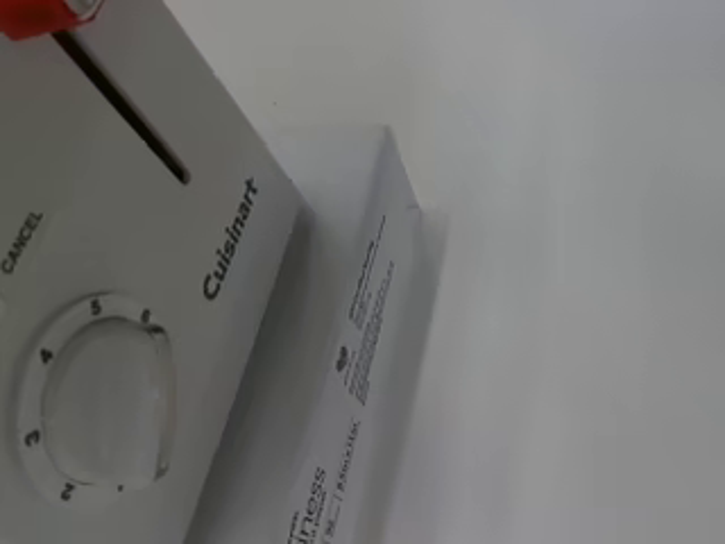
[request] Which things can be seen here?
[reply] A toaster-like appliance with a knob, a white package with dark printing, a pale surface and part of something red.
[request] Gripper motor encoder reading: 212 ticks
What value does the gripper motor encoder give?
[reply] 212 ticks
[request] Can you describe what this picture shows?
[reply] A tilted close view shows a pale appliance with a numbered control beside a printed package on a plain light surface.
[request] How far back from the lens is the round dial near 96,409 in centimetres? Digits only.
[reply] 16.3
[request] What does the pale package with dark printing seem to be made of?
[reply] Paper or cardboard
